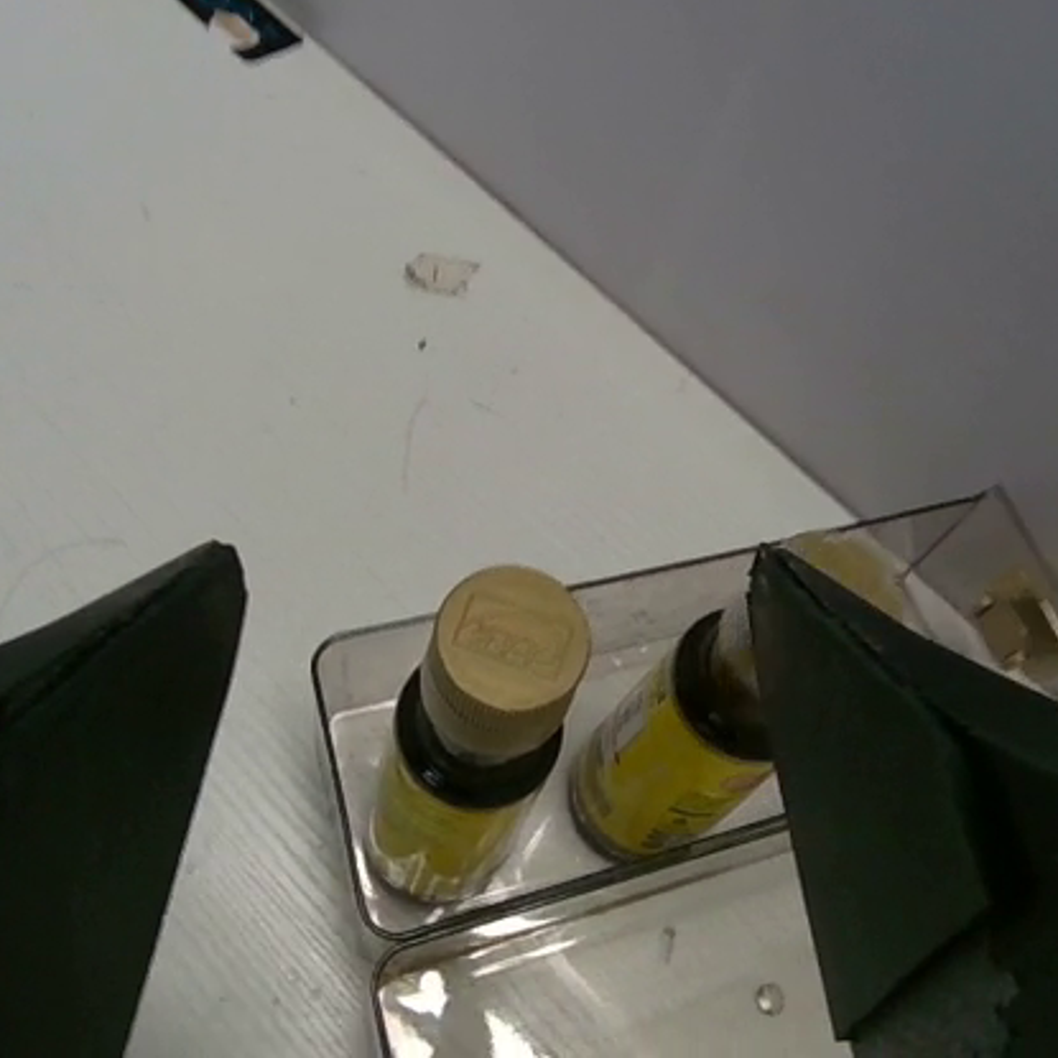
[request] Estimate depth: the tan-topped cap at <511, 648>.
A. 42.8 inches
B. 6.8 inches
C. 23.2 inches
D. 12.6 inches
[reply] B
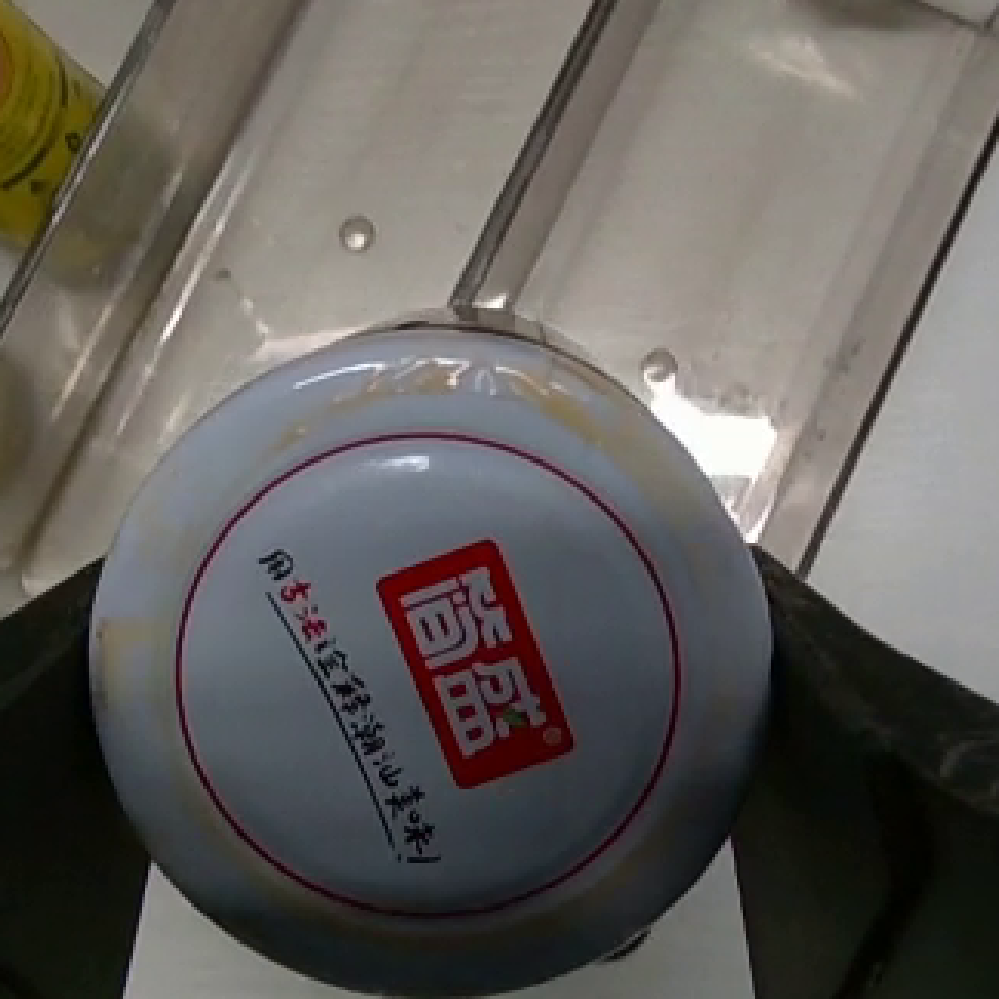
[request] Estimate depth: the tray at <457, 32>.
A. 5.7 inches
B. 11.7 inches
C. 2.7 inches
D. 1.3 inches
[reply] B
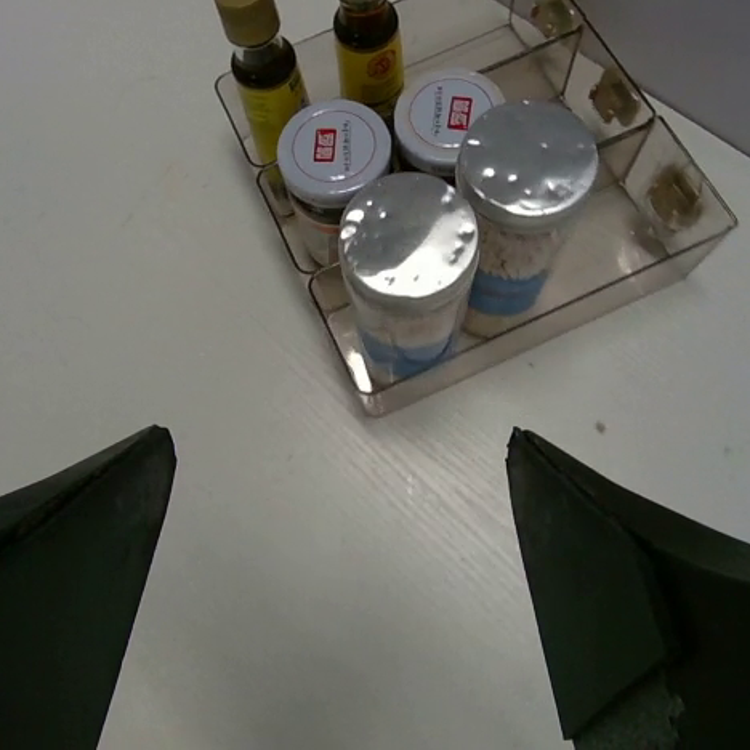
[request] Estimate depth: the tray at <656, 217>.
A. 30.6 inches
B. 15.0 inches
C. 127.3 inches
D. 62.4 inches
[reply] B
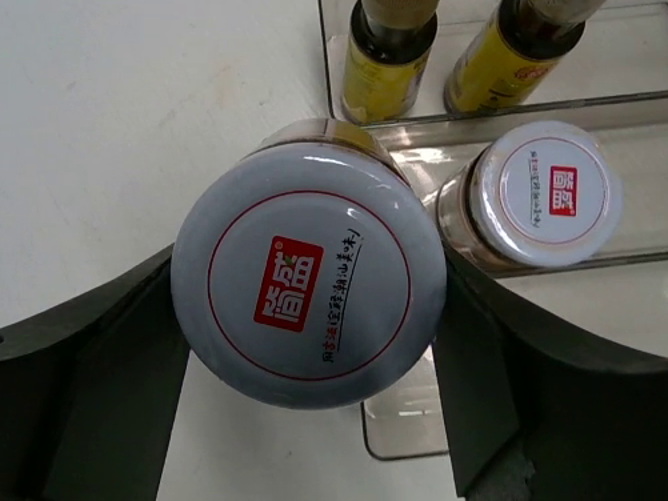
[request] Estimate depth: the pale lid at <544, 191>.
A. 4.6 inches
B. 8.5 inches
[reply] B
